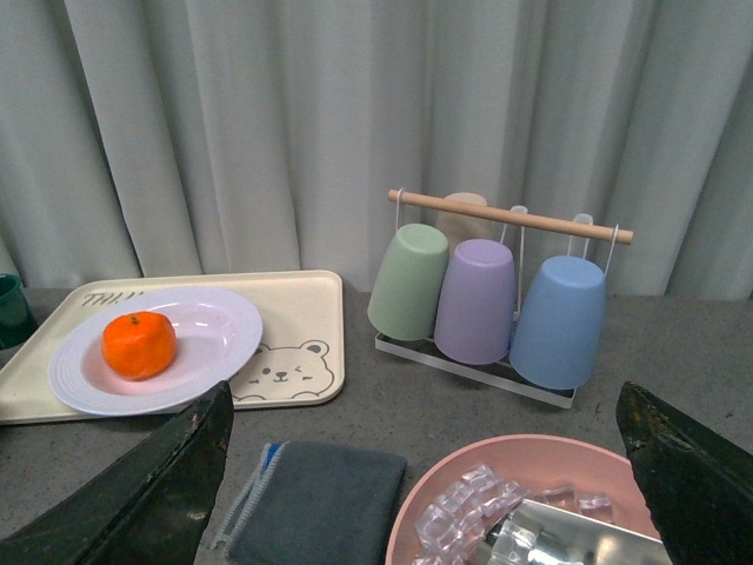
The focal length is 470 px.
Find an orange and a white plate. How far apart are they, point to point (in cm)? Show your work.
Orange: at (139, 344), depth ≈ 49.0 cm
White plate: at (215, 323), depth ≈ 59.7 cm
Difference in the image plane ≈ 4.7 cm
Depth difference = 59.7 − 49.0 = 10.7 cm
Straight-line distance = √(difference in the image plane² + depth difference²) = √(4.7² + 10.7²) = 11.7 cm
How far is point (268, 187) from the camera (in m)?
0.62
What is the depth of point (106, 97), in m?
0.53
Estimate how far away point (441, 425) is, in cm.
46.5
